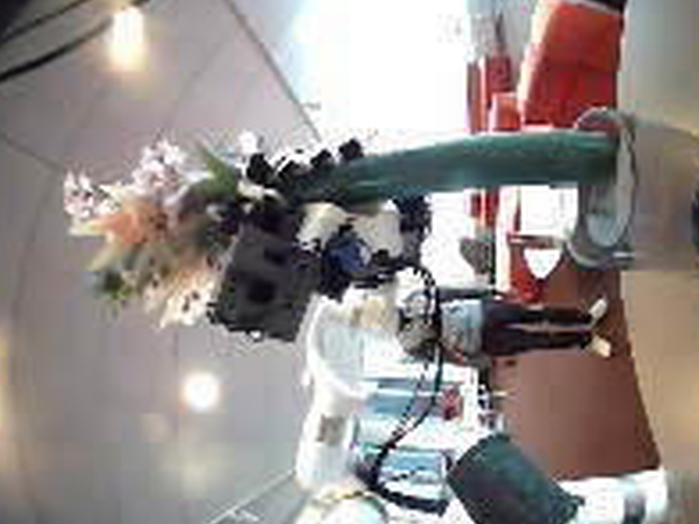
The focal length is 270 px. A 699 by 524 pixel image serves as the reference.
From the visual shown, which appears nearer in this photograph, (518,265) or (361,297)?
(361,297)

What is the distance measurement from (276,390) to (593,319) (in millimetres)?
2806

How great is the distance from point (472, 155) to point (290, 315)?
0.163 metres

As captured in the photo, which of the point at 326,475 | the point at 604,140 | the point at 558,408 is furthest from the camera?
the point at 558,408

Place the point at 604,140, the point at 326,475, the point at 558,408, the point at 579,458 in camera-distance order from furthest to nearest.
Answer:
the point at 558,408, the point at 579,458, the point at 326,475, the point at 604,140

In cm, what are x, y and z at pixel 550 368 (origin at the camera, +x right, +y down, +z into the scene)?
(197.5, 98.9, 203.8)

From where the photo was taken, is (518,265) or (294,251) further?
(518,265)

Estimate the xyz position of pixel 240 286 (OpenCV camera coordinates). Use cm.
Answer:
(-7.1, 1.4, 17.4)

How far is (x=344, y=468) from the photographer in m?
0.382

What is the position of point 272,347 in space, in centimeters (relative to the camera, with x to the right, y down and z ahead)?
(-78.4, 81.9, 258.2)

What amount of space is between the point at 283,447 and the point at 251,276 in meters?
3.004

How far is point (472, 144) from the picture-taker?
159 millimetres

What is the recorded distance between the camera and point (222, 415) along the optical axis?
183.7 cm

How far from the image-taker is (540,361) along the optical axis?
7.666 feet

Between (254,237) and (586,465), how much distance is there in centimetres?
235.6

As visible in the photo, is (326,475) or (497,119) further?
(497,119)

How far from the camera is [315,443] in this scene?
38.6cm

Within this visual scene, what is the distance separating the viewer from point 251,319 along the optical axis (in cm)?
17.7

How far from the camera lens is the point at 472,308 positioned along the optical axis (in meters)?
1.528

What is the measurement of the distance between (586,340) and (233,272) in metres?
1.970

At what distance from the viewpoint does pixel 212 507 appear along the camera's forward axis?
1415 mm

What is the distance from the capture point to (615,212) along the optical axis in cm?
12.1

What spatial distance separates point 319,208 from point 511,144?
138 millimetres
